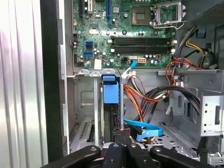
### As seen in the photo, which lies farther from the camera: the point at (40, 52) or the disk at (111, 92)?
the point at (40, 52)

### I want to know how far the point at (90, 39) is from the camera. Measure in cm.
32.7 centimetres

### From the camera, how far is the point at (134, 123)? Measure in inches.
9.9 inches

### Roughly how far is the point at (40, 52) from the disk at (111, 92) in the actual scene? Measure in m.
0.244 metres

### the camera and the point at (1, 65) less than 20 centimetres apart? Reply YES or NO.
NO

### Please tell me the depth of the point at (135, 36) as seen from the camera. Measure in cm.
33.2 centimetres

